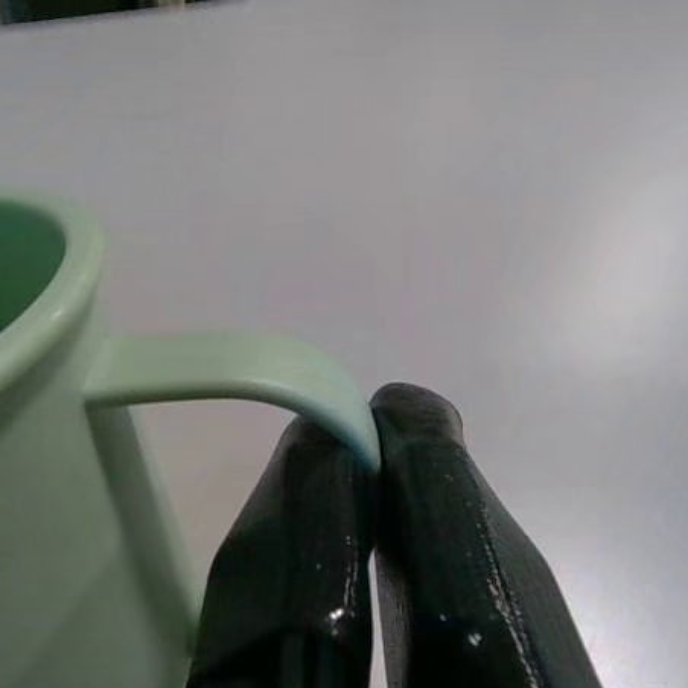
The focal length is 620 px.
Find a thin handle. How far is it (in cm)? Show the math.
Position in the image: (191, 366)
Edge pixels: (102, 349), (370, 413)
Span in the image = √((370 − 102)² + (413 − 349)²) = 276 px
Real span ≈ 3.7 cm
Distance = focal length × real span ÷ span in the image = 620 × 3.7 ÷ 276 = 8.3 cm
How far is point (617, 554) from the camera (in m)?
0.125
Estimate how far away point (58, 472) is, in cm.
7.8
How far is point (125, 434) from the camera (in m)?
0.091
